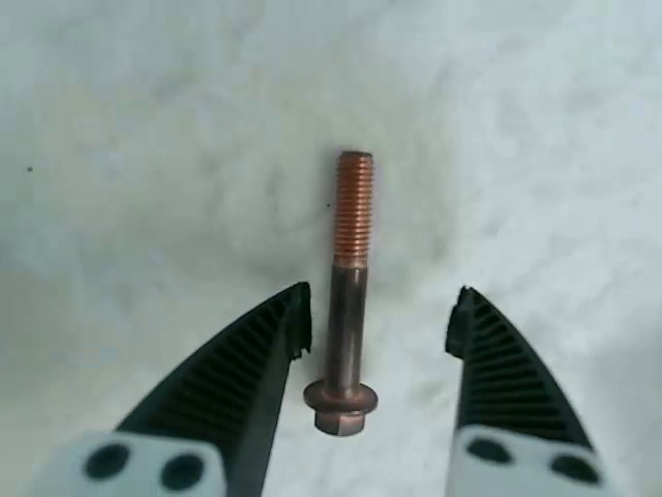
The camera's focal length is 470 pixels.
(1) please estimate depth for the bare bolt at [349, 300]
Answer in millimetres. Don't use digits.
Solution: One hundred thirty-one millimetres.
(2) Please report the distance between the lens and the spot at pixel [511, 360]. Answer in millimetres. Don't use digits.
Solution: One hundred one millimetres.
(3) Which sits closer to the camera, the spot at pixel [548, 393] or the spot at pixel [413, 48], in this frame?
Solution: The spot at pixel [548, 393].
(4) Is it the spot at pixel [438, 332] or the spot at pixel [77, 479] that's closer to the camera?
Solution: The spot at pixel [77, 479].
(5) Estimate the true distance between the bare bolt at [349, 300] and the spot at pixel [413, 48]. Answer in millimetres. Don't use digits.
Solution: Seventy-three millimetres.
(6) How far is the spot at pixel [77, 479] from the spot at pixel [306, 456]? Answer in millimetres. Don't use digits.
Solution: Eighty-one millimetres.
(7) Could you estimate how far the spot at pixel [306, 456] is from the camera? Answer in millimetres. Don't use digits.
Solution: One hundred forty millimetres.
